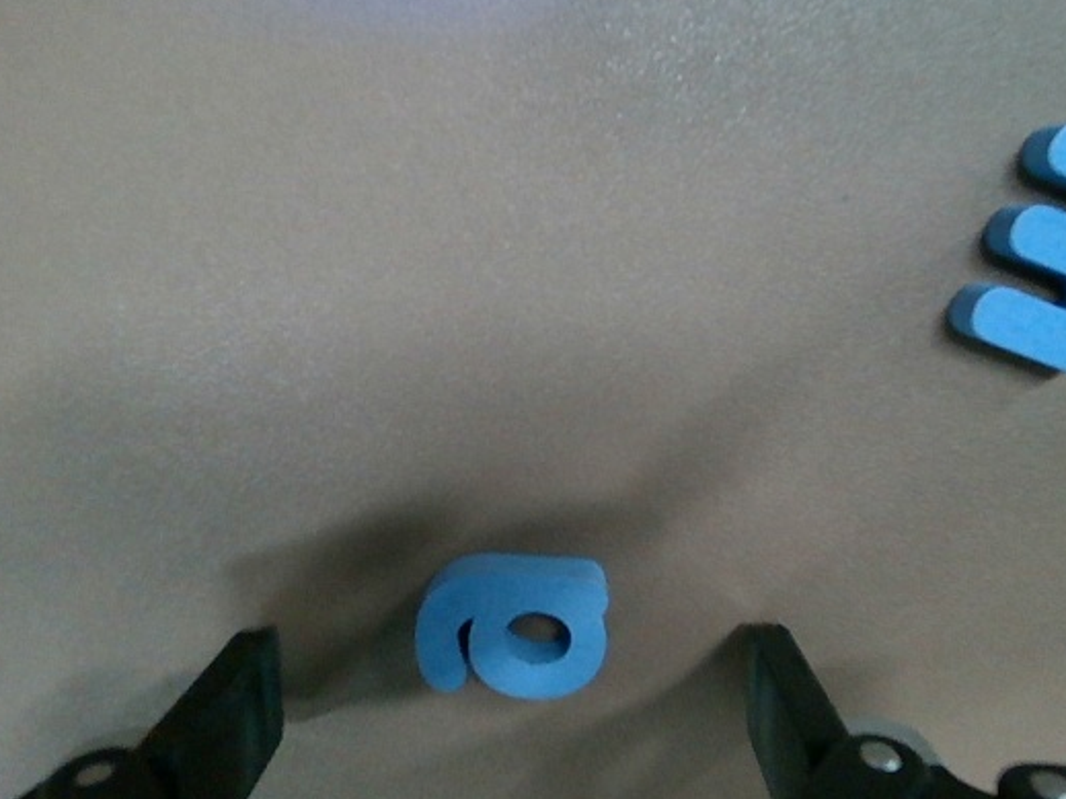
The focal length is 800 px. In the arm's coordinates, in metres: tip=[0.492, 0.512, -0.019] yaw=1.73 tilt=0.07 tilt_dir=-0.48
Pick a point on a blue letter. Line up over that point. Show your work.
Blue letter: pixel (483, 592)
Spot straight below the gripper: (514, 639)
Offset right in the image ≈ -0.001 m
Offset up in the image ≈ 0.024 m
Image right, in the arm's axes = (cos(yaw), sin(yaw)) = (cos(1.73), sin(1.73)) = (-0.159, 0.987)
Image up, in the arm's axes = (-sin(yaw), cos(yaw)) = (-0.987, -0.159)
Move = offset right × image right + offset up × image up = -0.001 × (-0.159, 0.987) + 0.024 × (-0.987, -0.159) = (-0.024, -0.005) m
Goal = tip + move = (0.492, 0.512) + (-0.024, -0.005) = (0.468, 0.507) m
Distance to move = √((-0.024)² + (-0.005)²) = 0.025 m
Lined up to begin with (within 0.02 m)? 0.025 ≥ 0.02, so no
